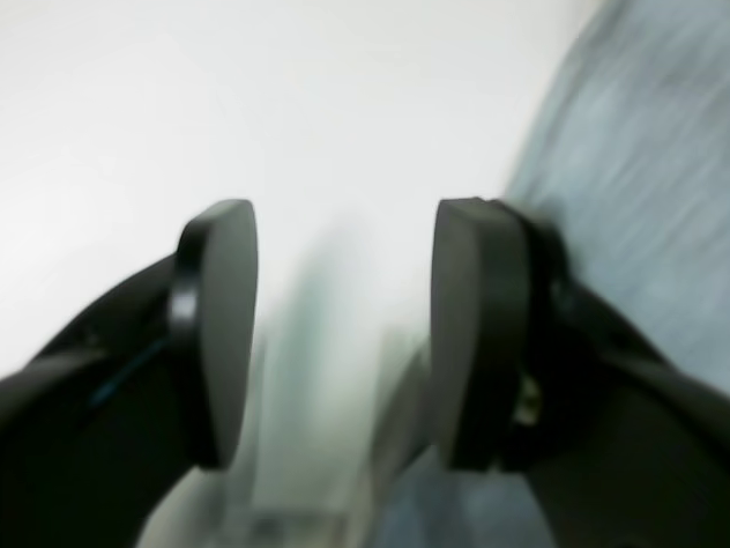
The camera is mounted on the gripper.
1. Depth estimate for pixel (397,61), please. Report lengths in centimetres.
18.1
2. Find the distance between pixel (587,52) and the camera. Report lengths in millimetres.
189
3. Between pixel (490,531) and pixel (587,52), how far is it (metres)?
0.142
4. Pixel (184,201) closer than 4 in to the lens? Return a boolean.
False
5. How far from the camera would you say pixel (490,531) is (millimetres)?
173
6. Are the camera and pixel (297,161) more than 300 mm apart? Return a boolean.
False
